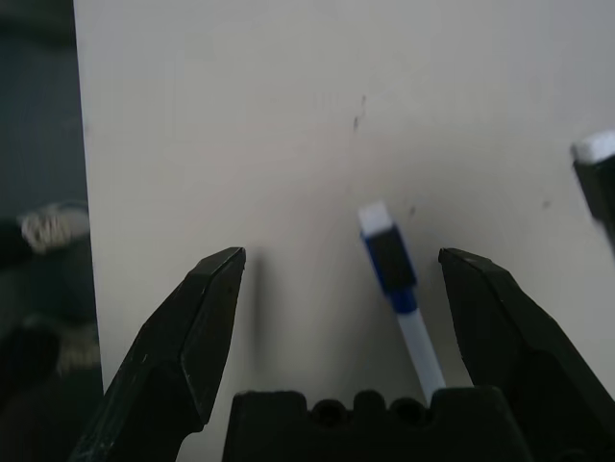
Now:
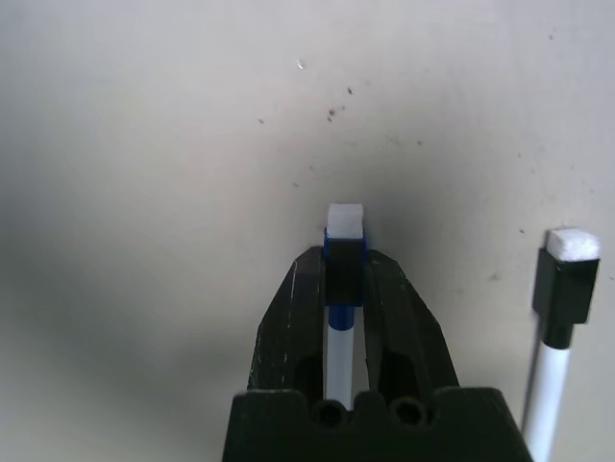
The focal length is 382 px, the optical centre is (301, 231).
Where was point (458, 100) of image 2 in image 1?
[430, 75]
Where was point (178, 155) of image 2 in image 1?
[230, 202]
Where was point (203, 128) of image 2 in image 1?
[243, 173]
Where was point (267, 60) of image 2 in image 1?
[275, 103]
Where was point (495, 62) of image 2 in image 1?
[445, 36]
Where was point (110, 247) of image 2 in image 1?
hidden
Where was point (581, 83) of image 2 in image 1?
[519, 24]
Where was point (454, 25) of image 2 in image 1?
[402, 24]
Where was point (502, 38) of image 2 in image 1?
[442, 18]
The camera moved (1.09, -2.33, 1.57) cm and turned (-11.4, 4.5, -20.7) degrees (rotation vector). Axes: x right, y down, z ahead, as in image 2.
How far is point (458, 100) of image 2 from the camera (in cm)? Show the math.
In image 1: (430, 75)
Lens distortion: small
Corrected for the turn = (430, 75) rotated by (11.4, -4.5, 20.7) degrees = (472, 42)
Parallax in y = 42 - 100 = -58 px
Pixels from centre = 42 - 231 = -189 px
Depth = (focal length * move down - pixels from centre * move ahead) / parallax = (382 * (-2.33) - (-189) * 1.57) / (-58) = (-890.06 - (-296.73)) / (-58) = -593.33 / (-58) = 10.2 cm
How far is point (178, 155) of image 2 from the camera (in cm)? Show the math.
In image 1: (230, 202)
Lens distortion: small
Corrected for the turn = (230, 202) rotated by (11.4, -4.5, 20.7) degrees = (225, 93)
Parallax in y = 93 - 155 = -62 px
Pixels from centre = 93 - 231 = -138 px
Depth = (focal length * move down - pixels from centre * move ahead) / parallax = (382 * (-2.33) - (-138) * 1.57) / (-62) = (-890.06 - (-216.66)) / (-62) = -673.4 / (-62) = 10.9 cm
